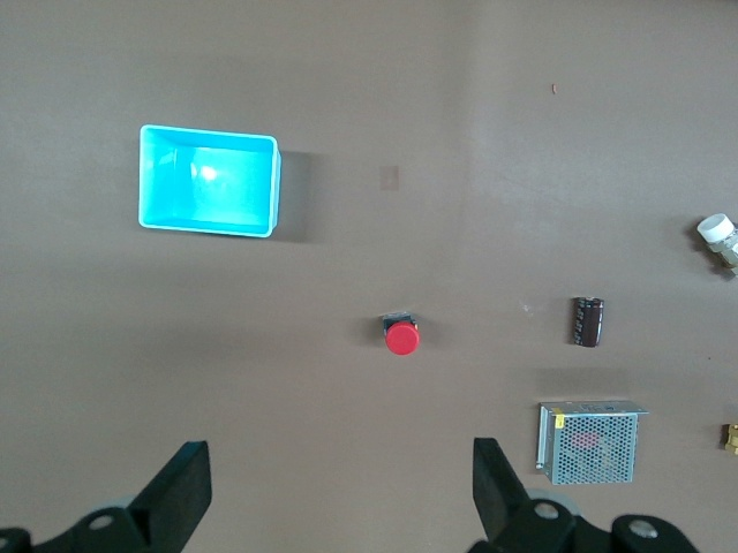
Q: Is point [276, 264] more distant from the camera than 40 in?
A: No.
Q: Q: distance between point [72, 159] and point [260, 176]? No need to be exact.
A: 9 in.
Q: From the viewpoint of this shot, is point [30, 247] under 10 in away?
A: No.
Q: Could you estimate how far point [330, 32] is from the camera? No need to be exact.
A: 21 in.
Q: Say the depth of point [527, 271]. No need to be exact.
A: 23 in.
